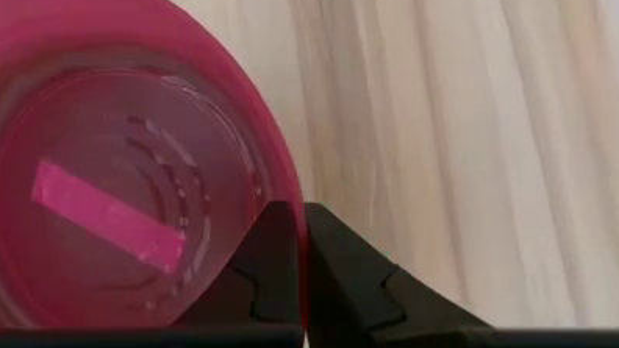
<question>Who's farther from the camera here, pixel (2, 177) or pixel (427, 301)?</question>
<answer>pixel (2, 177)</answer>
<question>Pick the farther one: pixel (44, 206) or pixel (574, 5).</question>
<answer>pixel (574, 5)</answer>
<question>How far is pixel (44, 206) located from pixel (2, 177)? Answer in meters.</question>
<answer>0.015 m</answer>
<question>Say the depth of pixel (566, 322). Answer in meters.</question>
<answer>0.208 m</answer>
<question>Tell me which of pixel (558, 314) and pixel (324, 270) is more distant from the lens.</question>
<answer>pixel (558, 314)</answer>
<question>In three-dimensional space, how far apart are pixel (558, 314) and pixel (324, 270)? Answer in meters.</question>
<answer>0.160 m</answer>
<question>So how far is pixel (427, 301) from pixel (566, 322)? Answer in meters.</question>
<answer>0.167 m</answer>
